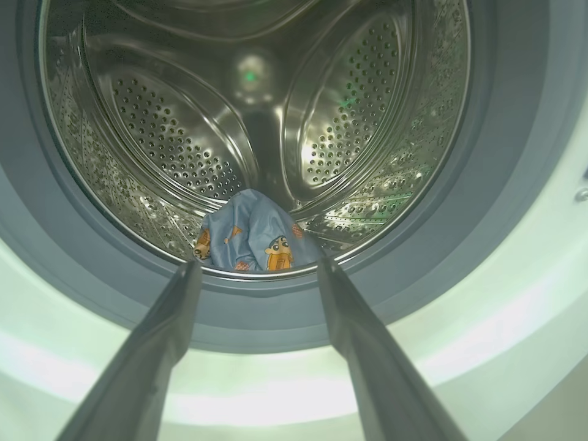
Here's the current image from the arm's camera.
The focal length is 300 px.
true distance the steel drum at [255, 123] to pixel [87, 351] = 15.1 inches
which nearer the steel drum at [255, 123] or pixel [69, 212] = pixel [69, 212]
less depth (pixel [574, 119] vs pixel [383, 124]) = pixel [574, 119]
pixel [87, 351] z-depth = 8.4 inches
